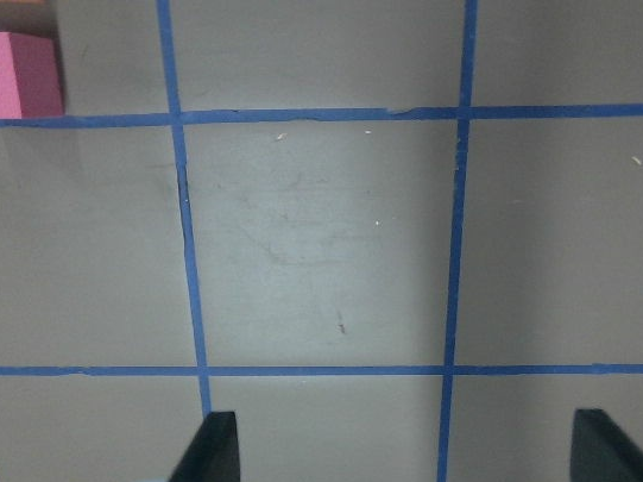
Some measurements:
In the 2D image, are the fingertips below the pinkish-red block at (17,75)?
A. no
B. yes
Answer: B
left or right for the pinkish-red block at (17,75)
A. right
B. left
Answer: B
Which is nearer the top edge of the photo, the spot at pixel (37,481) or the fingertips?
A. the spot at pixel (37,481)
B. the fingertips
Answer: B
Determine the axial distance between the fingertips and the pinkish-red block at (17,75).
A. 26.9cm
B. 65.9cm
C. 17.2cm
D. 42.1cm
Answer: A
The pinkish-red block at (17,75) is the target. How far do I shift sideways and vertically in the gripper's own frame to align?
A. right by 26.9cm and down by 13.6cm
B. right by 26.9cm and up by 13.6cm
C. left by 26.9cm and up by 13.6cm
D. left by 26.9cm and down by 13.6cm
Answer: C
